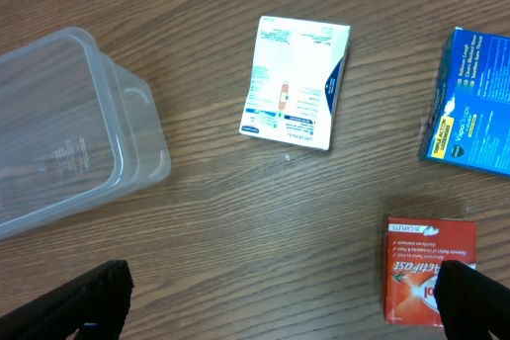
(1) Grasp planning: width of the white box near (299, 44)? (in m) Leave out the unit.
Solution: 0.078
(2) How far away from the viewer does the container near (67, 147) sit? (in m) Leave out the unit.
Solution: 0.355
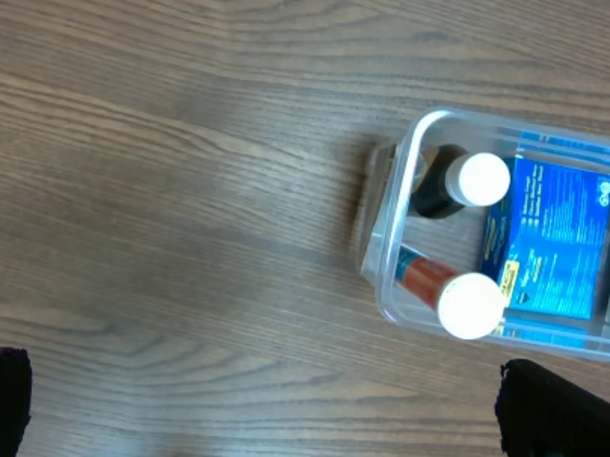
(3) Grasp planning: width of the blue box near (548, 222)? (in m) Leave out the unit.
Solution: 0.085
(4) How far away from the viewer does the blue box near (548, 222) sit? (in m) Leave out the unit.
Solution: 0.355
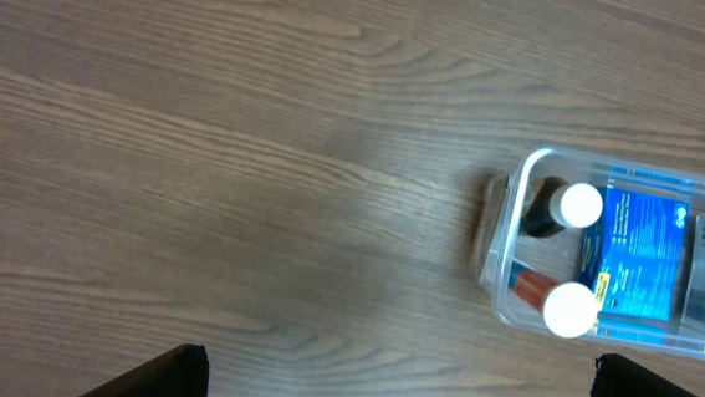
(5) How far away from the viewer does the blue box near (634, 238) sit? (in m) Leave out the unit.
Solution: 0.355
